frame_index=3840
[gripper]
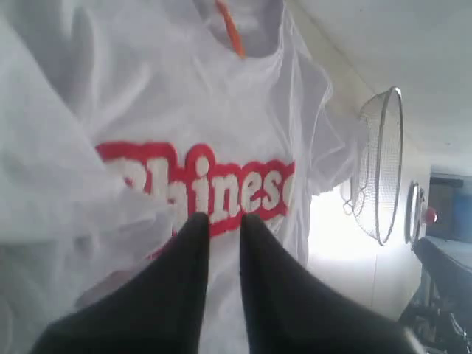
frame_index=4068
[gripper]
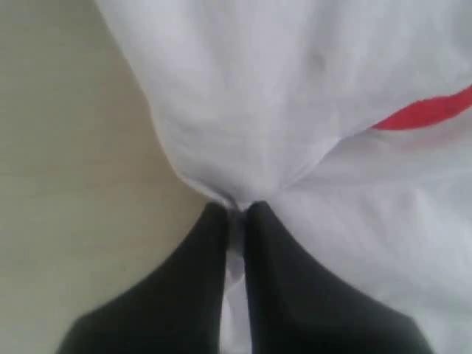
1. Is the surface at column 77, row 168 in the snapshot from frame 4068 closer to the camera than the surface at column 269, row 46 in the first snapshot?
Yep.
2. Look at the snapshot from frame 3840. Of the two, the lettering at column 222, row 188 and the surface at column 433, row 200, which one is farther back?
The surface at column 433, row 200.
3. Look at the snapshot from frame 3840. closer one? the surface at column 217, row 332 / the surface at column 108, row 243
The surface at column 108, row 243.
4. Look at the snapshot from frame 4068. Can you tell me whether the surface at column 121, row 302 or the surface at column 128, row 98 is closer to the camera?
The surface at column 121, row 302.
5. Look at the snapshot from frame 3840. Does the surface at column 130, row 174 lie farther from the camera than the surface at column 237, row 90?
Nope.
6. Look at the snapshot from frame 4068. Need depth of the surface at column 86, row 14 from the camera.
4 in.
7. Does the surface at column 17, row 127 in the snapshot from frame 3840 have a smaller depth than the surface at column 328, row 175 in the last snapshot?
Nope.
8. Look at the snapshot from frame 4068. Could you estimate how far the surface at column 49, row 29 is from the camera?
4 in.
